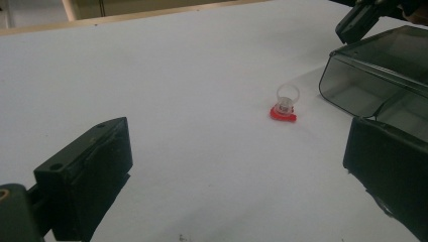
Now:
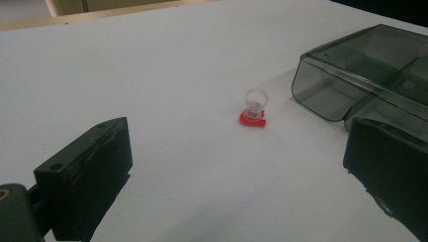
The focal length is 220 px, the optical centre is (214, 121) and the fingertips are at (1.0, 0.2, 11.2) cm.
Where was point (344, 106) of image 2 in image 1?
[374, 103]
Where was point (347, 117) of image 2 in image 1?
[379, 113]
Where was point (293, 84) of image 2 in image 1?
[321, 81]
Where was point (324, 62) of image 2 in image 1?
[355, 58]
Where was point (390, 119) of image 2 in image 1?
[419, 117]
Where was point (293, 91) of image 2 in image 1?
[320, 88]
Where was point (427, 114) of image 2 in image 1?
out of view
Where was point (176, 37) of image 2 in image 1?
[201, 38]
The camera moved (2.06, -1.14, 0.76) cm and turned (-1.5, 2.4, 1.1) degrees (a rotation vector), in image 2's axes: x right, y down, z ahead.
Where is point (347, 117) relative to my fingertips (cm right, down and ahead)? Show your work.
Match in image 1: (379, 113)
Lens distortion: small
Without the rotation = (379, 113) rotated by (1.5, -2.4, -1.1) degrees = (365, 105)
Shift in x = 365 - 347 = 18 px
Pixels from centre = 365 - 214 = 151 px
Depth = (focal length * move right - pixels from centre * move ahead) / shift = (220 * 2.06 - 151 * 0.76) / 18 = (453.2 - 114.76) / 18 = 338.44 / 18 = 18.8 cm
Right of the camera = (x - centre x) * depth / focal length = (347 - 214) * 18.8 / 220 = 11.4 cm
Down from the camera = (y - centre y) * depth / focal length = (117 - 121) * 18.8 / 220 = -0.3 cm
Offset = (right, down, depth) - fingertips = (11.4, -0.3, 18.8) - (1.0, 0.2, 11.2) = (10.4, -0.5, 7.6) cm
Between the fingers? no
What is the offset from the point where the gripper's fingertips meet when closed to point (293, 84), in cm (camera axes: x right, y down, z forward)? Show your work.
Match in image 1: (321, 81)
Lens distortion: small
Without the rotation = (321, 81) rotated by (1.5, -2.4, -1.1) degrees = (310, 74)
Shift in x = 310 - 293 = 17 px
Pixels from centre = 310 - 214 = 96 px
Depth = (focal length * move right - pixels from centre * move ahead) / shift = (220 * 2.06 - 96 * 0.76) / 17 = (453.2 - 72.96) / 17 = 380.24 / 17 = 22.4 cm
Right of the camera = (x - centre x) * depth / focal length = (293 - 214) * 22.4 / 220 = 8.0 cm
Down from the camera = (y - centre y) * depth / focal length = (84 - 121) * 22.4 / 220 = -3.8 cm
Offset = (right, down, depth) - fingertips = (8.0, -3.8, 22.4) - (1.0, 0.2, 11.2) = (7.0, -4.0, 11.2) cm
Between the fingers? no
